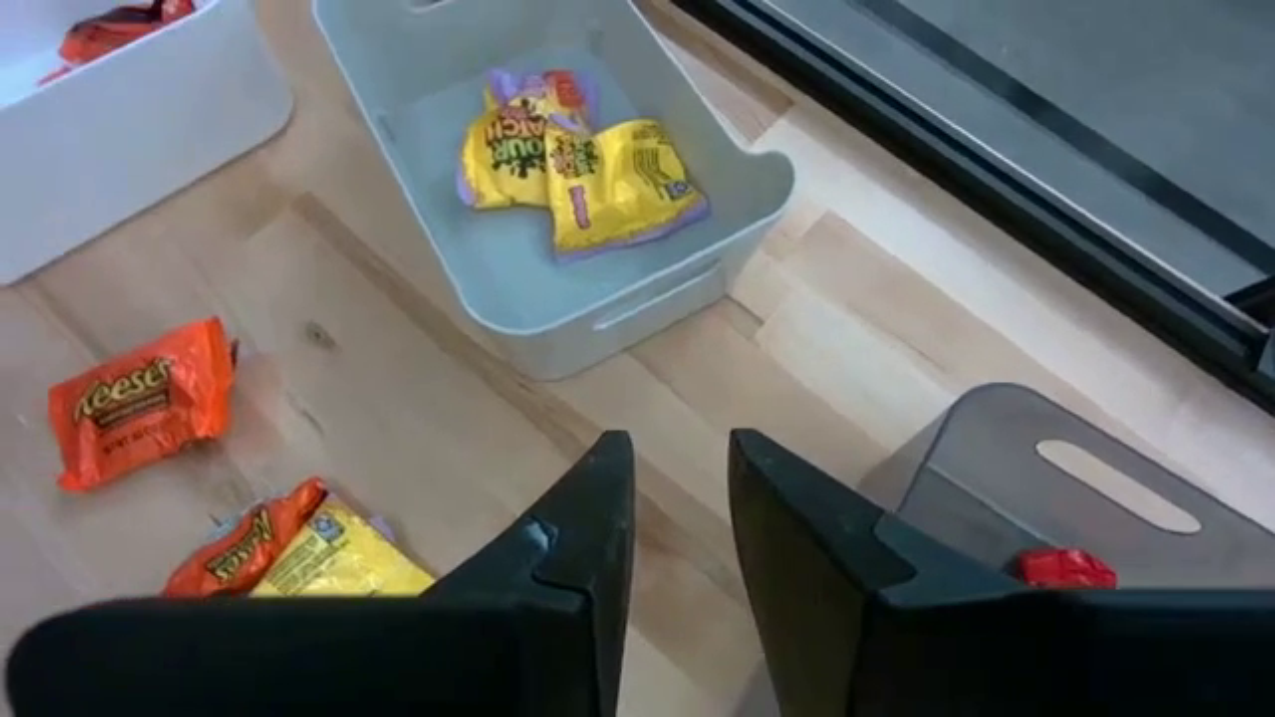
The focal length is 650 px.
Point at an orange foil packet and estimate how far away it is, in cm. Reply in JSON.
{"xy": [140, 407], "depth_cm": 27.1}
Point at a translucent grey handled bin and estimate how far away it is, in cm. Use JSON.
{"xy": [981, 484], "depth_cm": 28.5}
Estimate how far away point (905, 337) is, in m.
0.316
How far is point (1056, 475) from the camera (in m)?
0.246
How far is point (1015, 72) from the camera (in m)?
1.547
